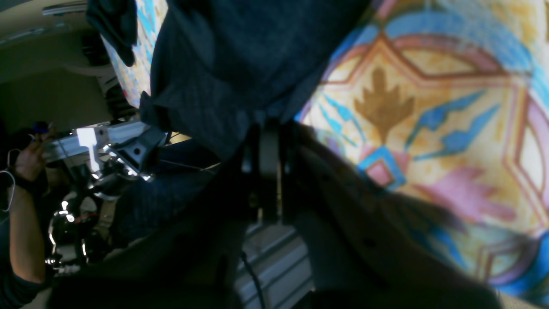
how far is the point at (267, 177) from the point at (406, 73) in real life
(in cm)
5.3

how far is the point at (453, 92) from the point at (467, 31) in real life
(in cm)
1.3

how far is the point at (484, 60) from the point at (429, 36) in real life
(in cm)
1.3

